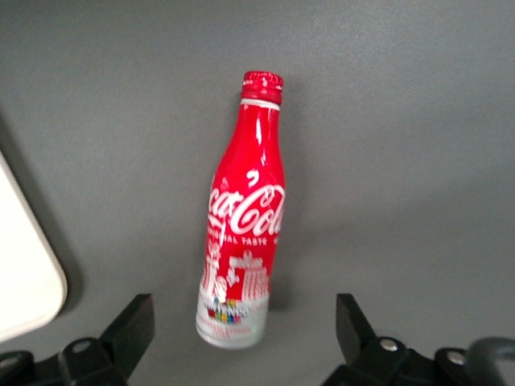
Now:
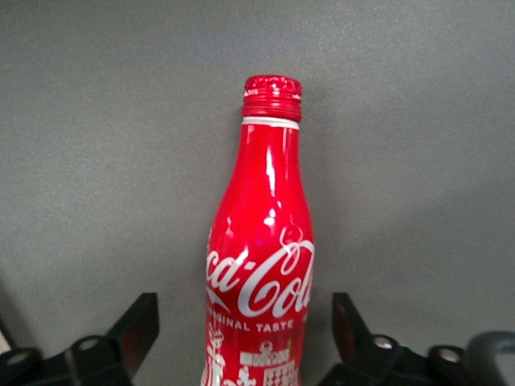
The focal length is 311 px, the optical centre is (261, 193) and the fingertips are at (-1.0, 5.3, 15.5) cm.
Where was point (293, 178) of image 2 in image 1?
[273, 142]
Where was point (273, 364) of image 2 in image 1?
[251, 267]
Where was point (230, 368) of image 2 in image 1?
[222, 268]
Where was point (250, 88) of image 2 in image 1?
[247, 79]
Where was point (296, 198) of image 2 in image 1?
[274, 157]
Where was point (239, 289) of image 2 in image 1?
[231, 214]
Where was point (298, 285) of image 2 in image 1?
[272, 215]
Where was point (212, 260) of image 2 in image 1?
[214, 196]
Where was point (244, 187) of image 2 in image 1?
[239, 147]
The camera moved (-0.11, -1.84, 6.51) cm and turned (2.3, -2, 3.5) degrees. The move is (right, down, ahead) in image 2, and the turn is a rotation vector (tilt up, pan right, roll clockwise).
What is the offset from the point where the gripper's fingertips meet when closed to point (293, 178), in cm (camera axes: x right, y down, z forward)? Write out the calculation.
Match in image 1: (273, 142)
Lens distortion: small
Corrected for the turn = (273, 142) rotated by (-2.3, 2, -3.5) degrees = (281, 154)
Parallax in y = 154 − 178 = -24 px
Pixels from centre = 154 − 193 = -39 px
Depth = (focal length × move down − pixels from centre × move ahead) ÷ parallax = (311 × (-1.84) − (-39) × 6.51) ÷ (-24) = (-572.24 − (-253.89)) ÷ (-24) = -318.35 ÷ (-24) = 13.3 cm
Right of the camera = (x − centre x) × depth ÷ focal length = (293 − 261) × 13.3 ÷ 311 = 1.4 cm
Down from the camera = (y − centre y) × depth ÷ focal length = (178 − 193) × 13.3 ÷ 311 = -0.6 cm
From the fingertips = (right, down, depth) − fingertips = (1.4, -0.6, 13.3) − (-1.0, 5.3, 15.5) = (2.4, -5.9, -2.2) cm
Between the fingers? no
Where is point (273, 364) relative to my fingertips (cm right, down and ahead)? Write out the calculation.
Match in image 1: (251, 267)
Lens distortion: small
Corrected for the turn = (251, 267) rotated by (-2.3, 2, -3.5) degrees = (267, 280)
Parallax in y = 280 − 364 = -84 px
Pixels from centre = 280 − 193 = 87 px
Depth = (focal length × move down − pixels from centre × move ahead) ÷ parallax = (311 × (-1.84) − 87 × 6.51) ÷ (-84) = (-572.24 − 566.37) ÷ (-84) = -1138.61 ÷ (-84) = 13.6 cm
Right of the camera = (x − centre x) × depth ÷ focal length = (273 − 261) × 13.6 ÷ 311 = 0.5 cm
Down from the camera = (y − centre y) × depth ÷ focal length = (364 − 193) × 13.6 ÷ 311 = 7.5 cm
From the fingertips = (right, down, depth) − fingertips = (0.5, 7.5, 13.6) − (-1.0, 5.3, 15.5) = (1.5, 2.2, -1.9) cm
Between the fingers? no
